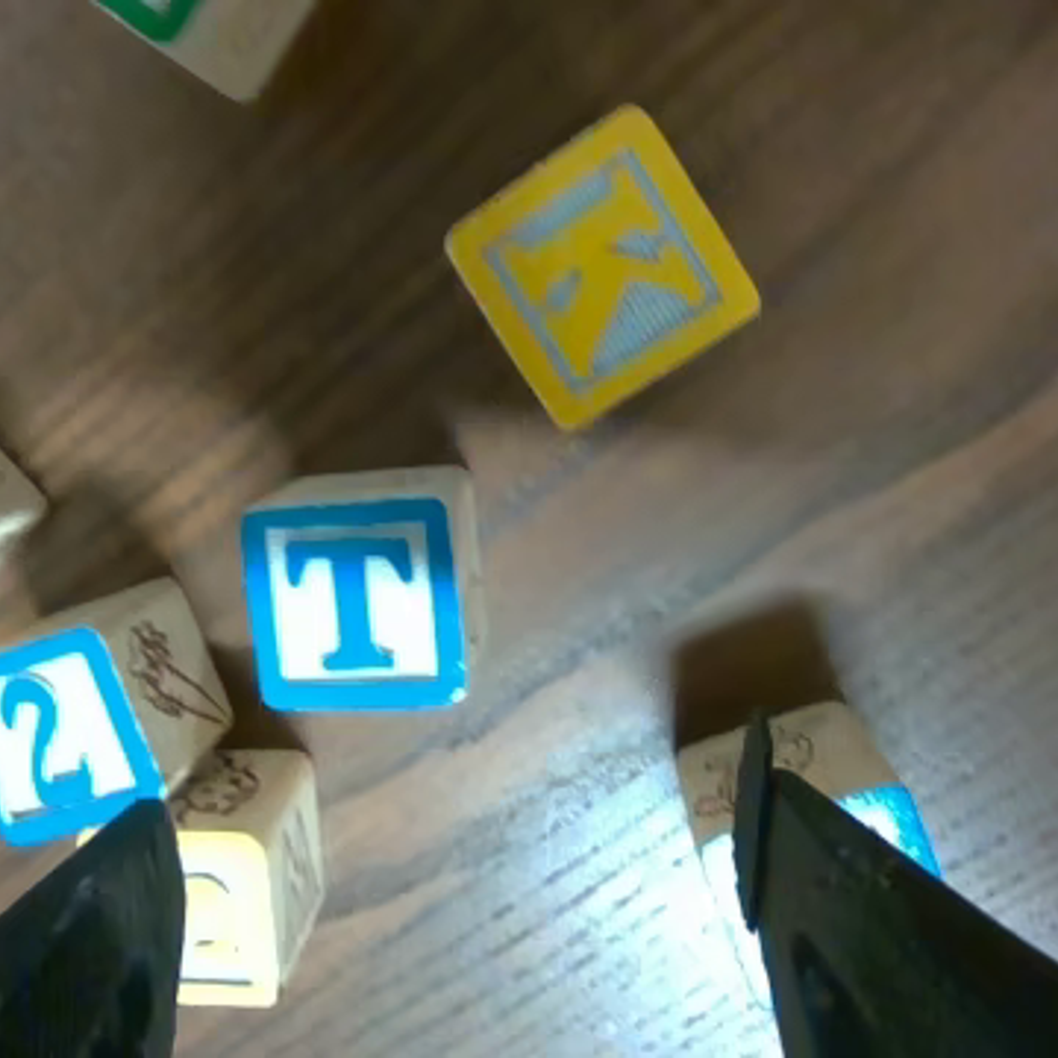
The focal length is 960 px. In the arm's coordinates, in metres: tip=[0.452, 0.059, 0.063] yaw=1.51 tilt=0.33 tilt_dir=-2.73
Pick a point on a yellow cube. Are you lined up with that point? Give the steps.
Yellow cube: at (592, 254)
Where the gripper would land: (508, 670)
Error right in the picture ≈ 0.012 m
Error up in the picture ≈ 0.066 m
Picture right, in the arm's axes = (cos(yaw), sin(yaw)) = (cos(1.51), sin(1.51)) = (0.061, 0.998)
Picture up, in the arm's axes = (-sin(yaw), cos(yaw)) = (-0.998, 0.061)
Move = error right × picture right + error up × picture up = 0.012 × (0.061, 0.998) + 0.066 × (-0.998, 0.061) = (-0.065, 0.016) m
Goal = tip + move = (0.452, 0.059) + (-0.065, 0.016) = (0.387, 0.075) m
Distance to move = √((-0.065)² + 0.016²) = 0.067 m
Lined up (within 0.02 m)? 0.067 ≥ 0.02, so no
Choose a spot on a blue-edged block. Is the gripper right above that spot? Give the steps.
Blue-edged block: at (365, 601)
Where the gripper would land: (508, 670)
Error right in the picture ≈ -0.018 m
Error up in the picture ≈ 0.019 m
Picture right, in the arm's axes = (cos(yaw), sin(yaw)) = (cos(1.51), sin(1.51)) = (0.061, 0.998)
Picture up, in the arm's axes = (-sin(yaw), cos(yaw)) = (-0.998, 0.061)
Move = error right × picture right + error up × picture up = -0.018 × (0.061, 0.998) + 0.019 × (-0.998, 0.061) = (-0.020, -0.017) m
Goal = tip + move = (0.452, 0.059) + (-0.020, -0.017) = (0.432, 0.042) m
Distance to move = √((-0.020)² + (-0.017)²) = 0.026 m
Lined up (within 0.02 m)? 0.026 ≥ 0.02, so no
